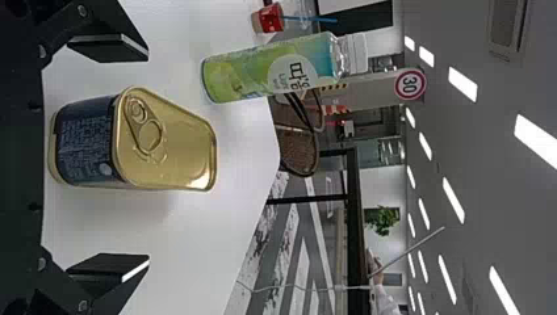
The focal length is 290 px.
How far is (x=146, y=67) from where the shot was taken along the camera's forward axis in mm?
245

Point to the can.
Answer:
(163, 148)
